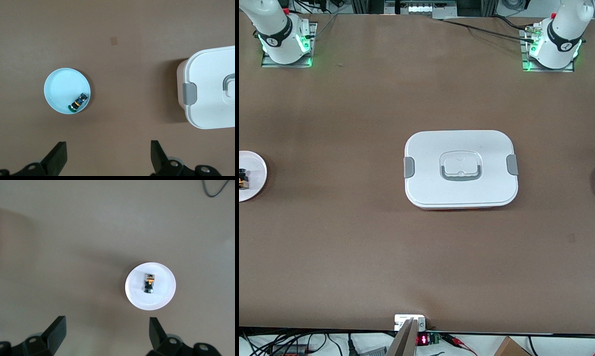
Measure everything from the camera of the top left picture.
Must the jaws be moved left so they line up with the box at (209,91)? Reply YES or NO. NO
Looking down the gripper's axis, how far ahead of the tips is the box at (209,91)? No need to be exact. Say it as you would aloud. twenty-five centimetres
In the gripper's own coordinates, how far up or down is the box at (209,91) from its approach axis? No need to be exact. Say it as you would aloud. up four centimetres
